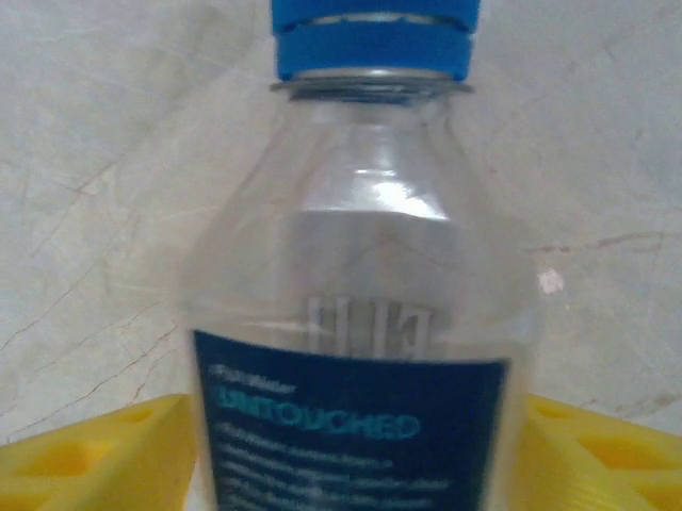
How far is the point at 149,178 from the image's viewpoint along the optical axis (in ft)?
0.337

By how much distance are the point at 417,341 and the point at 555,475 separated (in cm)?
3.4

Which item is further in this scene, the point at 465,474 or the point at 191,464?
the point at 191,464

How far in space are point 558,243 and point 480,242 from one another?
0.063 feet

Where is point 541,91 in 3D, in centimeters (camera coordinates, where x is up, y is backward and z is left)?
(3.5, -8.7, -4.3)

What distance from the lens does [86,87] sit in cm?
9.7

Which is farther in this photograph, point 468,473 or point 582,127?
point 582,127

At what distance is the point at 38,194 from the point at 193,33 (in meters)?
0.059

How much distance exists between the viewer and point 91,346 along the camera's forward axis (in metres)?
0.121

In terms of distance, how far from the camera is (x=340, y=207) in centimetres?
9.0

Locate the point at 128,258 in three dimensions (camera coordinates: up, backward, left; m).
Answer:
(0.000, -0.111, 0.055)

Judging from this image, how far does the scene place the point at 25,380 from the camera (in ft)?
0.421

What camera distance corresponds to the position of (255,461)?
65 mm

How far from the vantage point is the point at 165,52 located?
0.093m

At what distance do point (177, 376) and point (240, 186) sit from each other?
6.0 centimetres

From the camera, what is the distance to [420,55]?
0.216 ft

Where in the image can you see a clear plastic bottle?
[358, 319]
